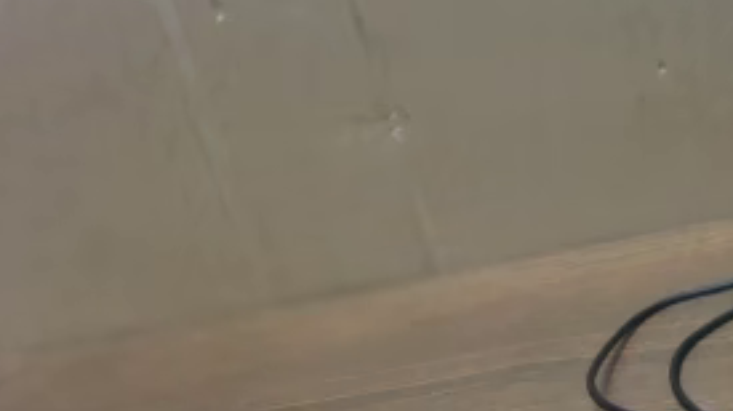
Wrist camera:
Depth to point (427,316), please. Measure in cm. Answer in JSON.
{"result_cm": 59.7}
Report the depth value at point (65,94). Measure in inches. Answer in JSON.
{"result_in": 27.4}
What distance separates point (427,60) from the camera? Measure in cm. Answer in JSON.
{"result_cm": 60.9}
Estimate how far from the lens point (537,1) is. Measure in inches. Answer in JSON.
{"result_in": 22.6}
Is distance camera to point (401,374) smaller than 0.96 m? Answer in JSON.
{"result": true}
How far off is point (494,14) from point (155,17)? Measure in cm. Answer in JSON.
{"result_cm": 24.4}
